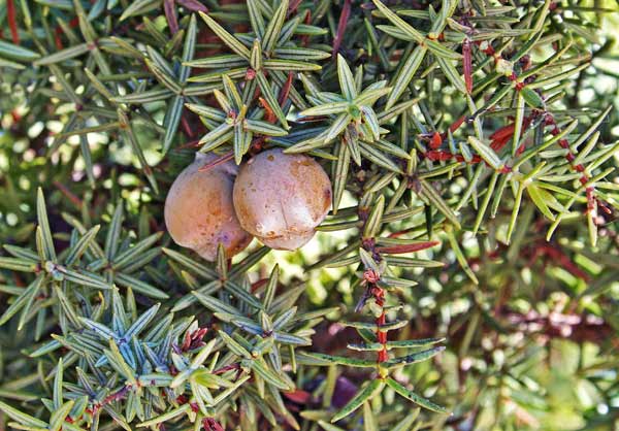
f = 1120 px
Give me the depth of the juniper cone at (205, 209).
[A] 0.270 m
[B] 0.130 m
[B] 0.130 m
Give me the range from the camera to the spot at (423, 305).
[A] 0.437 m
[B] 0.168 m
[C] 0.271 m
[B] 0.168 m
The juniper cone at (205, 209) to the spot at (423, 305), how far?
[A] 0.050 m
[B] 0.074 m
[A] 0.050 m
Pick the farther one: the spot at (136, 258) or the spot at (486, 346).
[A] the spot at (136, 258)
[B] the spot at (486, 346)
[B] the spot at (486, 346)
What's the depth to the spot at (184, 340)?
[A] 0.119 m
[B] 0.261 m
[A] 0.119 m
